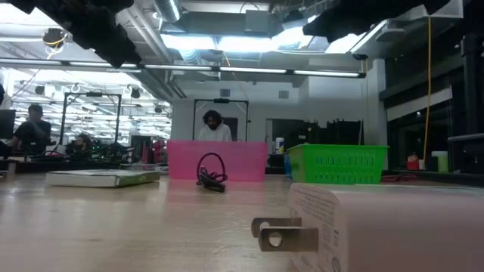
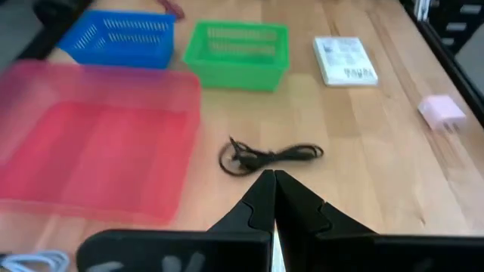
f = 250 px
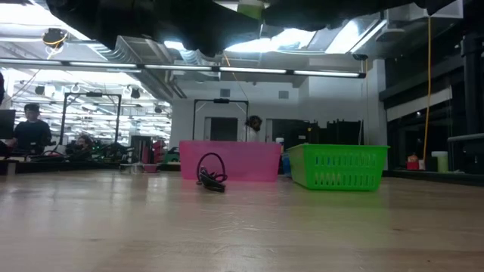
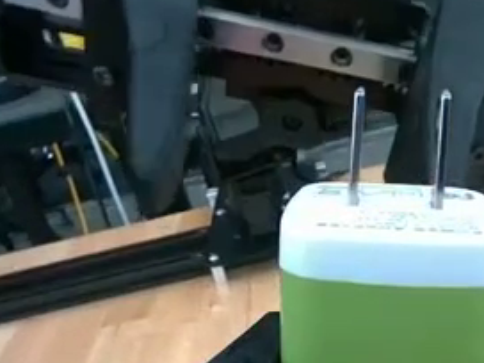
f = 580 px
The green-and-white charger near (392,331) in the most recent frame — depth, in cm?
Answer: 7.3
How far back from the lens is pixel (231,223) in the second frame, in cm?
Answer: 6.0
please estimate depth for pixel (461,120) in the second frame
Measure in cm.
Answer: 33.9
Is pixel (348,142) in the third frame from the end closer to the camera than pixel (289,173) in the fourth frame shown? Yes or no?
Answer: Yes.
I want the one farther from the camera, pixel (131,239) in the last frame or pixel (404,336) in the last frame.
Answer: pixel (131,239) in the last frame
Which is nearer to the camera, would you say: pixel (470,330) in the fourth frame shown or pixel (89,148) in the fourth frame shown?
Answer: pixel (470,330) in the fourth frame shown
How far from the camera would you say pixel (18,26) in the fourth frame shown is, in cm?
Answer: 17.4
